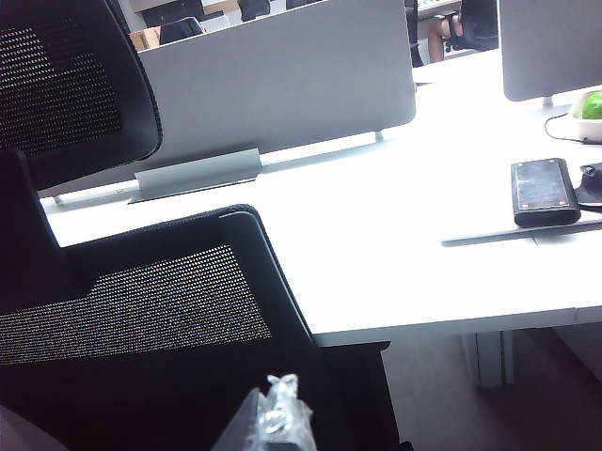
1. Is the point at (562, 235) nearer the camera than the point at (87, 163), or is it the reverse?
The point at (87, 163)
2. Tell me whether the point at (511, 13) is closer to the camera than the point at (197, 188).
Yes
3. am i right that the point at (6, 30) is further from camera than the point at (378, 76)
No
